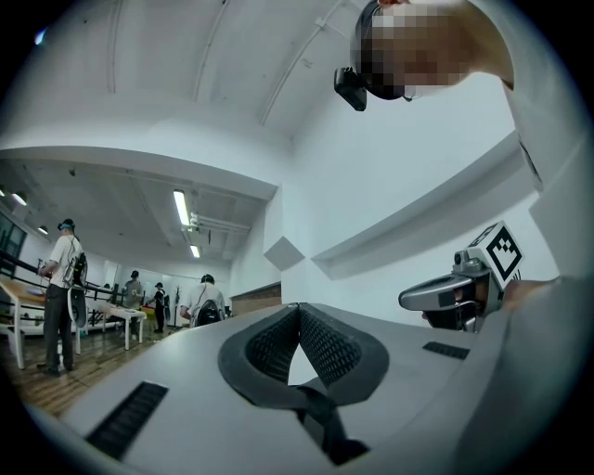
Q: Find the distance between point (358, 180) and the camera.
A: Approximately 704 mm
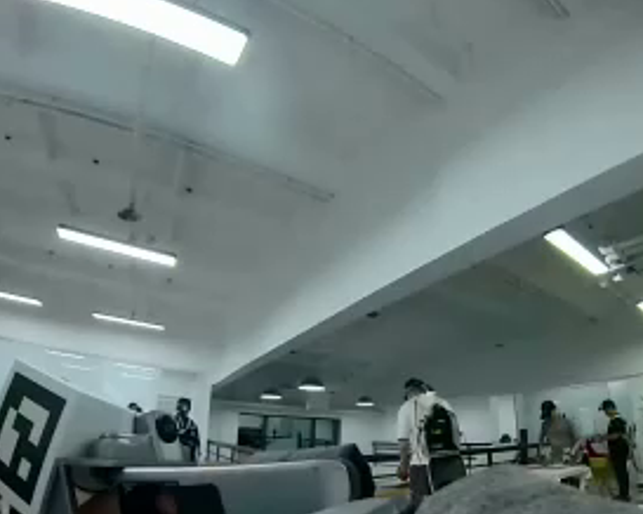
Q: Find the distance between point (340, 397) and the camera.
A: Approximately 6806 mm
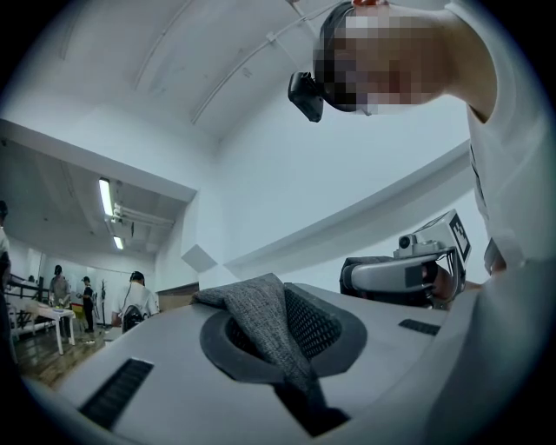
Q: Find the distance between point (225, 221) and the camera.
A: Approximately 1037 mm
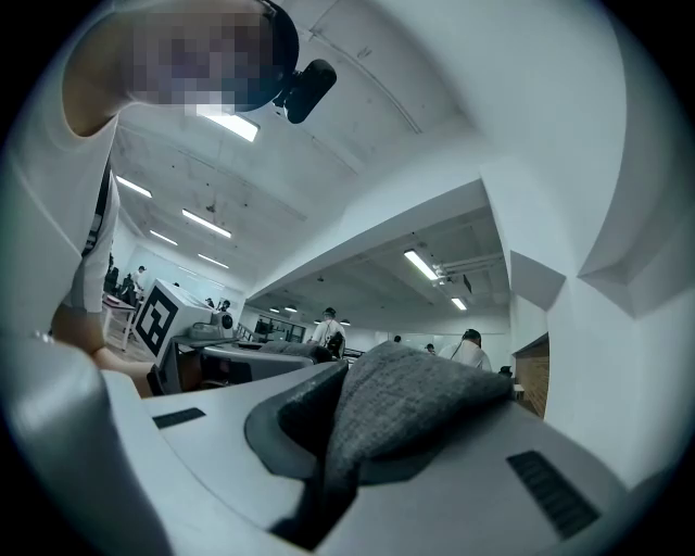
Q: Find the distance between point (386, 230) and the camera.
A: Approximately 1392 mm
